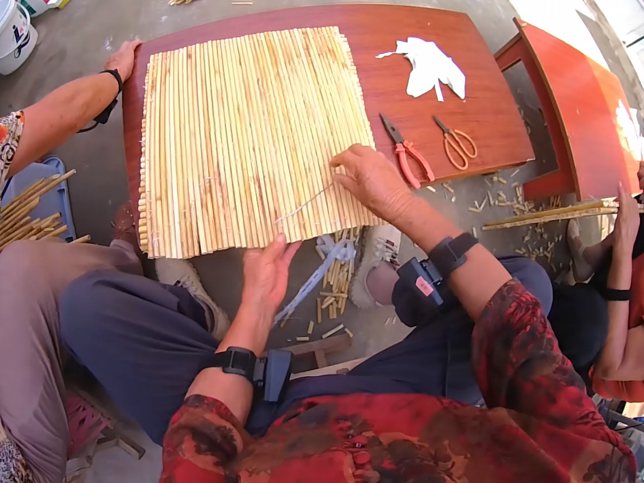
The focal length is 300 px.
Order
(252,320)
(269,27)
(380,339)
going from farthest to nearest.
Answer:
(380,339), (269,27), (252,320)

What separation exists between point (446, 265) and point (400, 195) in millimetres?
105

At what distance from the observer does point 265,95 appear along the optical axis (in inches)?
18.69

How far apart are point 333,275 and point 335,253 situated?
53 mm

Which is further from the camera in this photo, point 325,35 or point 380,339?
point 380,339

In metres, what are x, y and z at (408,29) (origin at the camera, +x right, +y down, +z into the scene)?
(0.223, -0.493, 0.562)

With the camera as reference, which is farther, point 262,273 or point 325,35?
point 325,35

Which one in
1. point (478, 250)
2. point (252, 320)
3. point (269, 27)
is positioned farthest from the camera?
point (269, 27)

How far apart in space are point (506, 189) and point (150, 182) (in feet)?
3.10

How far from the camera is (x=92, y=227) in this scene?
0.62m

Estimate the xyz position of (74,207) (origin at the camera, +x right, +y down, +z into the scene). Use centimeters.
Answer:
(-66.4, -9.5, 61.2)

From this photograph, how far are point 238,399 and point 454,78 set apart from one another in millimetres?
719

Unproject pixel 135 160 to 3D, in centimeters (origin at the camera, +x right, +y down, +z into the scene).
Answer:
(-31.1, -14.0, 42.7)

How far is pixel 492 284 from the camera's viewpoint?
0.30 m

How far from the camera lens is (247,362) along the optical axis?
1.092ft

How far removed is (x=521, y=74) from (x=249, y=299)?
124.2 cm

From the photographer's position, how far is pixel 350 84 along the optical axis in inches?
20.07

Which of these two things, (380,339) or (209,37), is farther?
(380,339)

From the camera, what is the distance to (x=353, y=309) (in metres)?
0.70

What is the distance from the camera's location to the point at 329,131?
0.50 meters

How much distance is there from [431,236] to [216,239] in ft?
0.98

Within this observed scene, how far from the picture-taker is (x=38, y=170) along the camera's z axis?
55.7 centimetres

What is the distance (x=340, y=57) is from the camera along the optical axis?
51.2 cm
